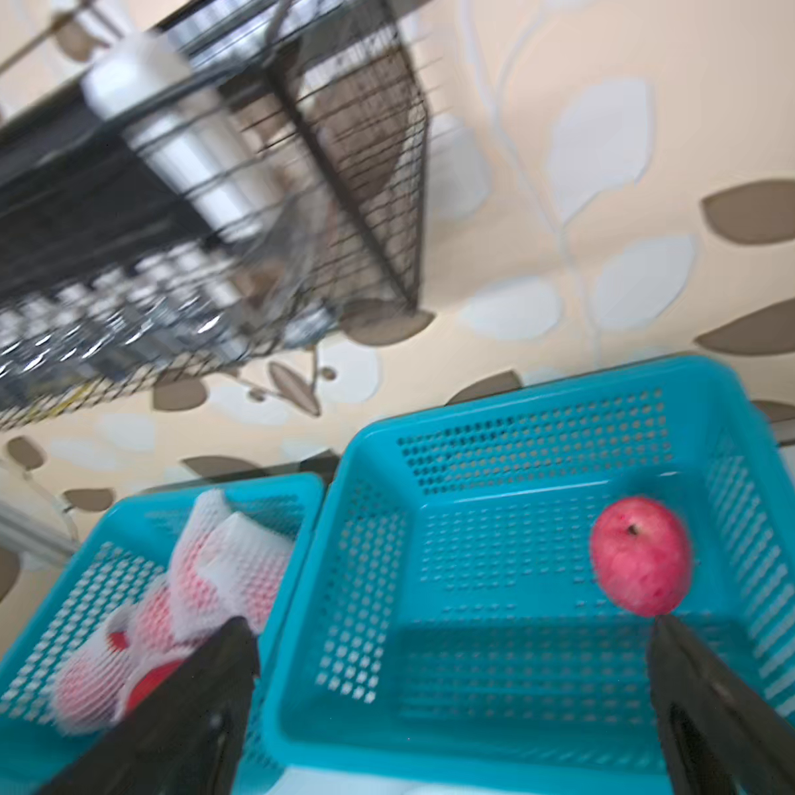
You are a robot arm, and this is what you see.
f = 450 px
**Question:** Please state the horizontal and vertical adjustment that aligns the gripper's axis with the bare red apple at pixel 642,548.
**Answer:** right: 136 millimetres, then down: 139 millimetres

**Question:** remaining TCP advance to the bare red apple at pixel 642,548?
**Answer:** 167 millimetres

